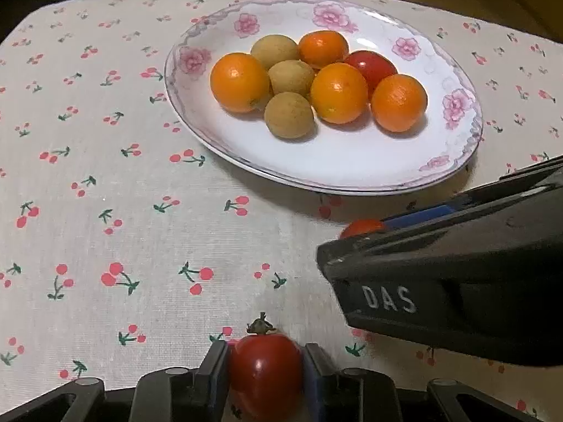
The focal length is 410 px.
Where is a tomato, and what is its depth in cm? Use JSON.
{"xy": [264, 360], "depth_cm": 14.4}
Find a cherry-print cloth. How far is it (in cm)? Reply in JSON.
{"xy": [63, 234], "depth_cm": 19.5}
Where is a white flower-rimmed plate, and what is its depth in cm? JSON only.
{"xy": [353, 159], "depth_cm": 22.3}
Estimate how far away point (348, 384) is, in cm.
10.8
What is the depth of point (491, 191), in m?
0.144
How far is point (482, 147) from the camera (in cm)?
24.7
